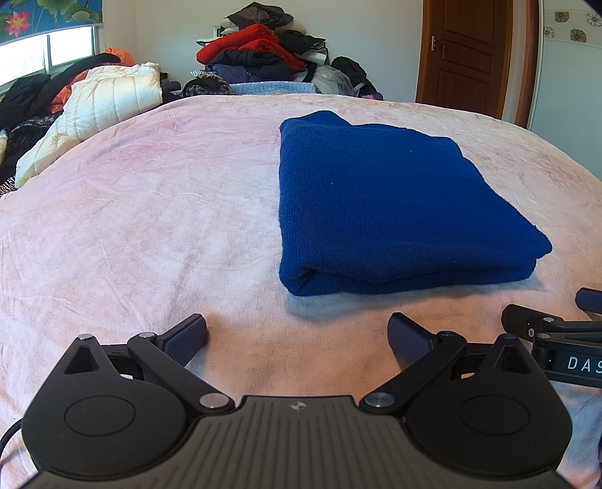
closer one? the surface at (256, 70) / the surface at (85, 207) The surface at (85, 207)
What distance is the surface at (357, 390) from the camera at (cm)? 11.1 cm
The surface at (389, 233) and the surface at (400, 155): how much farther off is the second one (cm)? 7.5 cm
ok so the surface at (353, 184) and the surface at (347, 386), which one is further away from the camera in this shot The surface at (353, 184)
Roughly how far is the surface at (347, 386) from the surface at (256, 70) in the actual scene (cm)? 163.7 cm
